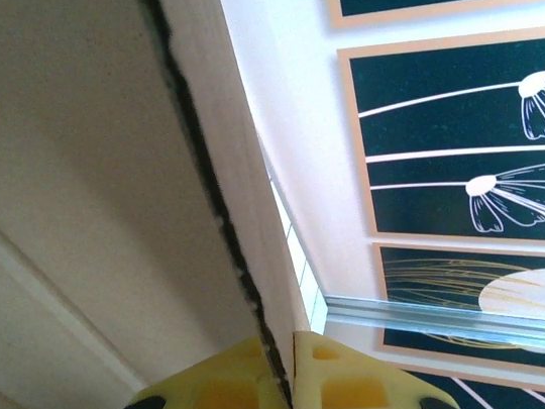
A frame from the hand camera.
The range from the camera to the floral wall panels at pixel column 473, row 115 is 0.406 metres.
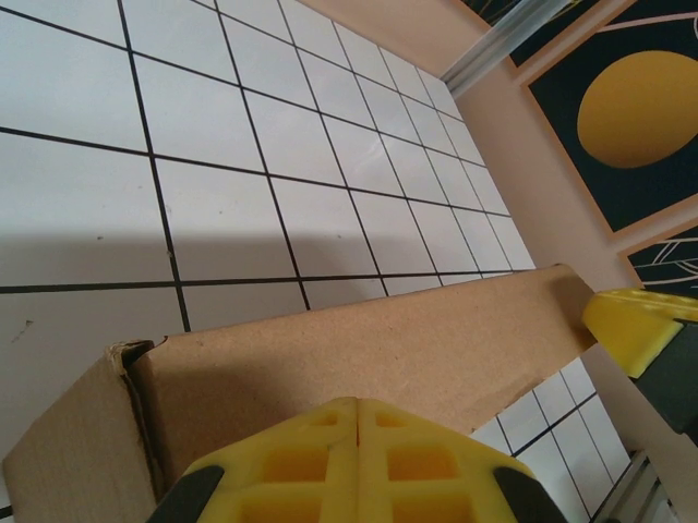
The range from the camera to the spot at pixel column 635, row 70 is 0.669 metres.
